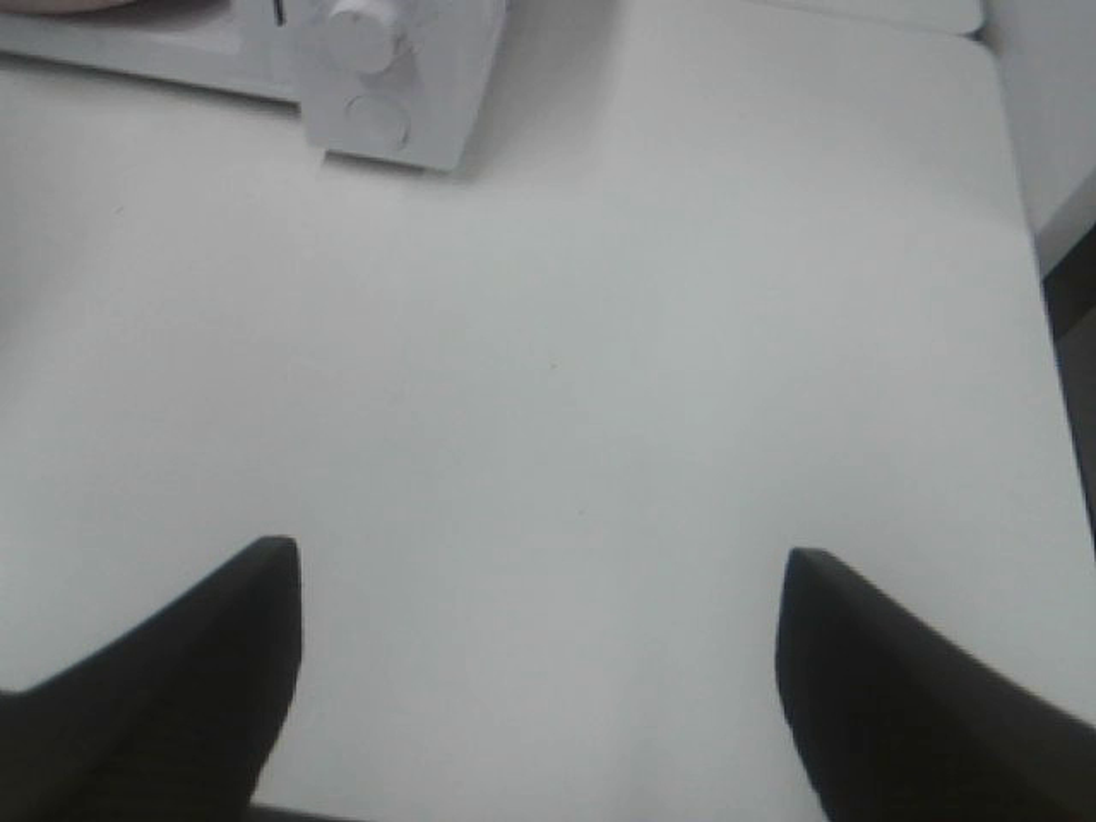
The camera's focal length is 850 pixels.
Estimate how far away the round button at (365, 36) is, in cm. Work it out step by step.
Physical size ≈ 3.8 cm
Edge pixels: (324, 36), (403, 36)
Size in pixels = 403 - 324 = 79 px
Distance from the camera = focal length · physical size / size in pixels = 850 · 3.8 / 79 = 40.9 cm
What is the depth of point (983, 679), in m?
0.087
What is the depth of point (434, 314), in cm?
46.8
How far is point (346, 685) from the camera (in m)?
0.360
